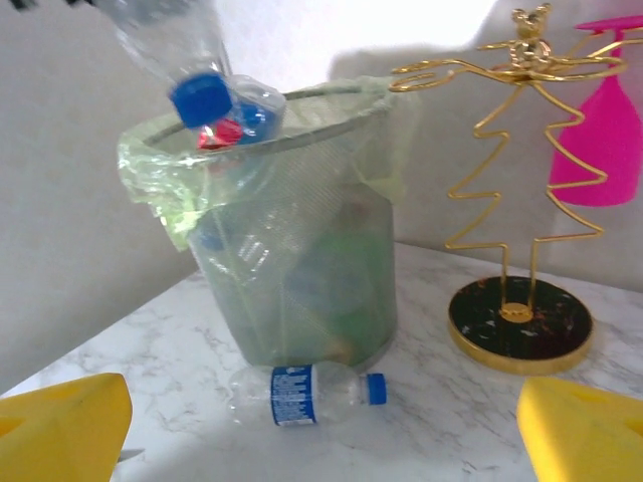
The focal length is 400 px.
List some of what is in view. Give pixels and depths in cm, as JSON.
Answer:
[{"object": "bin", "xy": [332, 202], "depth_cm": 33.3}]

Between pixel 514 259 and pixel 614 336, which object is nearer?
pixel 614 336

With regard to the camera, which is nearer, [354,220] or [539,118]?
[354,220]

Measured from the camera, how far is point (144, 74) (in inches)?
26.16

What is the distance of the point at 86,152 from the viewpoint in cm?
61.8

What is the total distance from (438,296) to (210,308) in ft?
1.13

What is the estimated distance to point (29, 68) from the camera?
1.777 ft

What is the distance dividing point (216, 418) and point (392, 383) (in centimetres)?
19.7

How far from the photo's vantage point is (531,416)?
0.291ft

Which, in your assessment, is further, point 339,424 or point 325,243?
point 339,424

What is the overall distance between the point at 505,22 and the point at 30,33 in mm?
612

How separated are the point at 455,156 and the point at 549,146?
0.12m

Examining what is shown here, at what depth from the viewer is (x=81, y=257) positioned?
641 mm

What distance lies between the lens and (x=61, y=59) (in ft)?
1.86

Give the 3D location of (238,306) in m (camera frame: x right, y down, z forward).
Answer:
(-0.085, 0.064, 0.405)

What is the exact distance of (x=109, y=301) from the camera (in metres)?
0.69

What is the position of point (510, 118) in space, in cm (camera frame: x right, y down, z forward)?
(23.5, -15.6, 48.7)

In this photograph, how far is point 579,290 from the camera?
50.5cm
